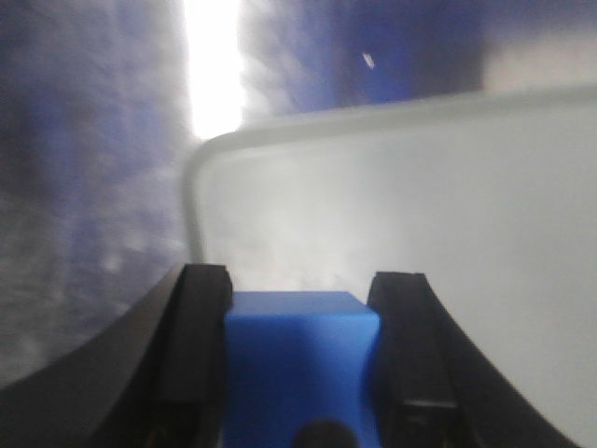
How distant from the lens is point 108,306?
23.3 cm

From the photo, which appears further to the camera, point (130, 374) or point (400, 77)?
point (400, 77)

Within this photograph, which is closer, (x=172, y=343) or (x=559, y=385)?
(x=172, y=343)

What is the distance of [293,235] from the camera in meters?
0.247

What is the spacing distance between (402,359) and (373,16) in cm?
25.5

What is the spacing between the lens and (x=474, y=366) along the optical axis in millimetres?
81

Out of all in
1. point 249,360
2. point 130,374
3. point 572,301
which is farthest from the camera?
point 572,301

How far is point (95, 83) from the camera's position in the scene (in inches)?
10.23

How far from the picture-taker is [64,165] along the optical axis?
24.7cm

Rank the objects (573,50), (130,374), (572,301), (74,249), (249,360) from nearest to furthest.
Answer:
(130,374)
(249,360)
(74,249)
(572,301)
(573,50)

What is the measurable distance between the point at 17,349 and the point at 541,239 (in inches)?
11.05

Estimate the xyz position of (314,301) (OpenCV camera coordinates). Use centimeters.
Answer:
(0.6, 2.2, 10.6)

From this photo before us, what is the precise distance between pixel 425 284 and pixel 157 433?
0.210 ft

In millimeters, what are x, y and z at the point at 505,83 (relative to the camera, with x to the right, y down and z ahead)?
(134, -74, 288)

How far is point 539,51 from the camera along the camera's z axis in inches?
11.85

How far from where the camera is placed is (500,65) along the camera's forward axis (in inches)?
11.52

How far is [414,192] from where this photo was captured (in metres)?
0.259

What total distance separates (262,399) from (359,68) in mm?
227

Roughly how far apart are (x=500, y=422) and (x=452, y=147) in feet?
0.730

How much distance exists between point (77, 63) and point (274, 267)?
15.8cm

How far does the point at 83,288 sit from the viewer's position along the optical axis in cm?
23.4

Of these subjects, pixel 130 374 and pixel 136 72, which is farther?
pixel 136 72

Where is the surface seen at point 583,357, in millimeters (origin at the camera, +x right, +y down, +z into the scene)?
(160, 83, 253)
